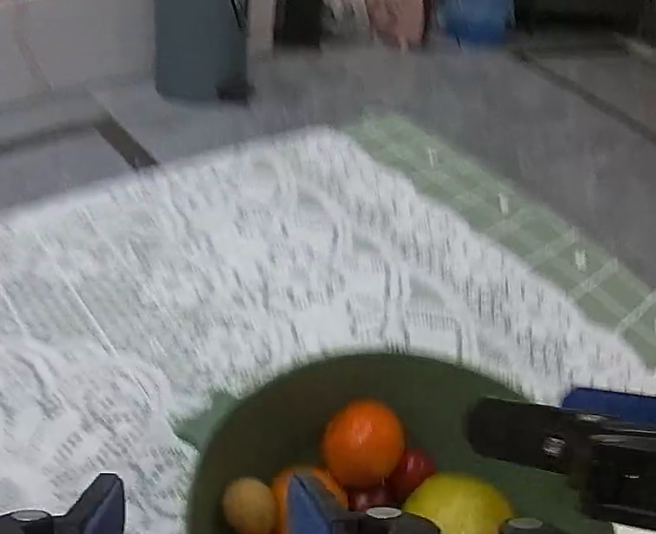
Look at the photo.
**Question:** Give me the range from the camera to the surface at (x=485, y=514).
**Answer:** 0.282 m, roughly.

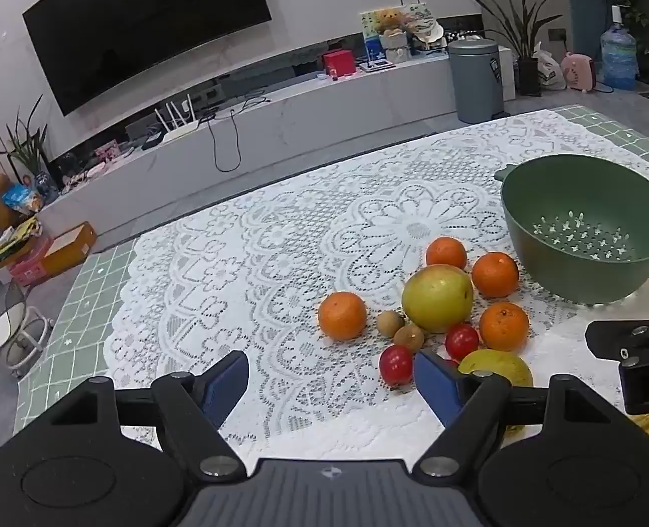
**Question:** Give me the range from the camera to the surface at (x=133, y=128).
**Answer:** 1.795 m, roughly.

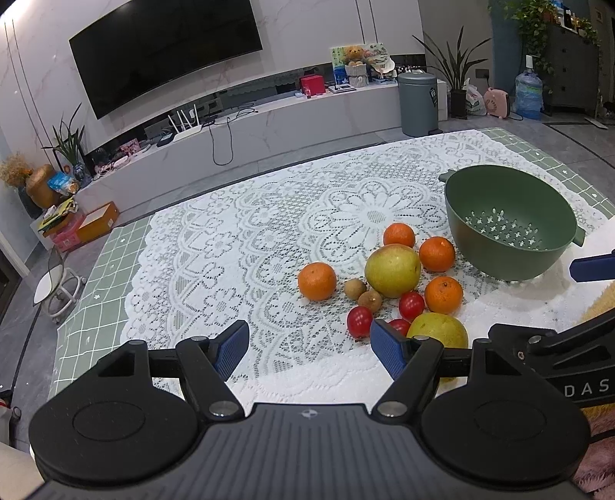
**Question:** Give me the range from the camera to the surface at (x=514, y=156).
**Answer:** 0.524 m, roughly.

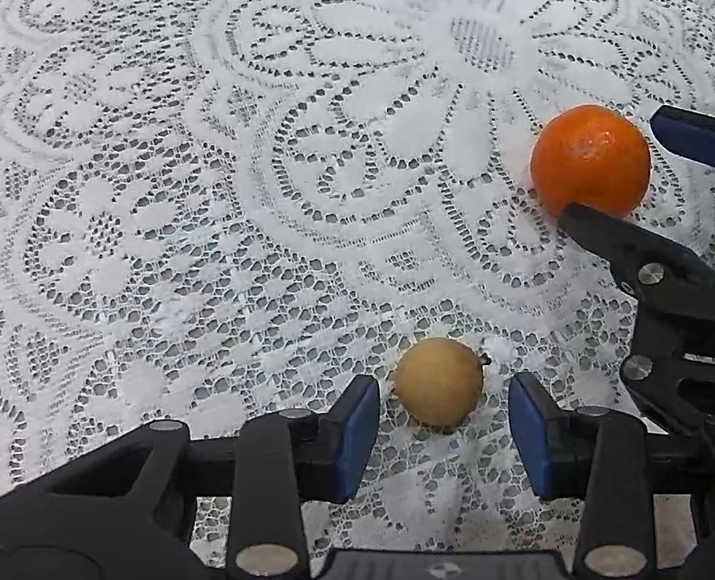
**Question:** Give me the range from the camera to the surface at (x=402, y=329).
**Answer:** 0.191 m, roughly.

